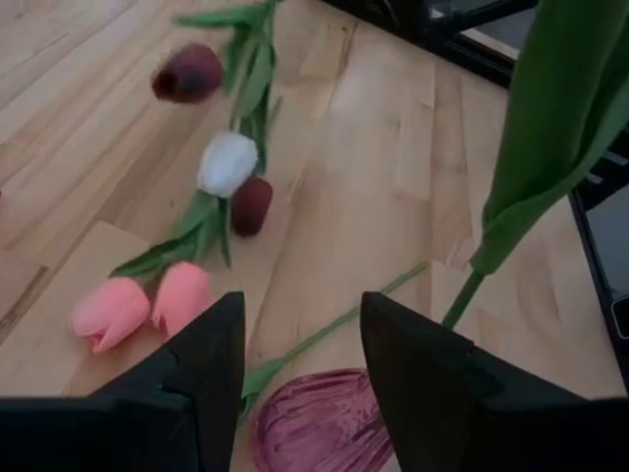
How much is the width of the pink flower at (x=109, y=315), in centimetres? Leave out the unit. 4.4
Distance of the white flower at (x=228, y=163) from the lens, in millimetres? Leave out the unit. 293
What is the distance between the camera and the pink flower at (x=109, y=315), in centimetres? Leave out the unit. 26.1
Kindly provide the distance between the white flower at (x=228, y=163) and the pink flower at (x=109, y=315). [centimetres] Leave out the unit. 12.6
